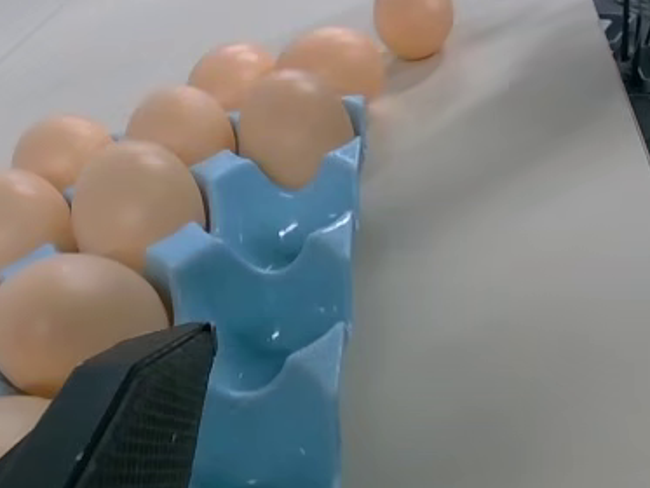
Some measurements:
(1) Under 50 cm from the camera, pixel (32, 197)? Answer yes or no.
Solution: yes
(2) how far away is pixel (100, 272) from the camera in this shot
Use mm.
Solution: 186 mm
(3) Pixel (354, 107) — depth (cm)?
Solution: 26.3 cm
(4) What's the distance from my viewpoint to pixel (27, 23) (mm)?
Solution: 578 mm
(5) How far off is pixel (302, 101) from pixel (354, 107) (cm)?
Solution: 2.1 cm
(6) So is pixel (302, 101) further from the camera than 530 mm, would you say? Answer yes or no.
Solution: no
